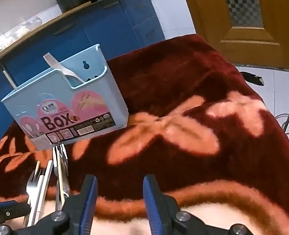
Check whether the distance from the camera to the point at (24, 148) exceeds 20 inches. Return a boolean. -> false
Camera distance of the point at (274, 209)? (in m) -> 0.124 metres
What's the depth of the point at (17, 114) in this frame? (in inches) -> 10.9 inches
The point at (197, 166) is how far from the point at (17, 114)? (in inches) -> 11.4 inches
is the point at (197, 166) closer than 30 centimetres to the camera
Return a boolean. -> true
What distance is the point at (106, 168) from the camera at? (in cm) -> 22.6 centimetres
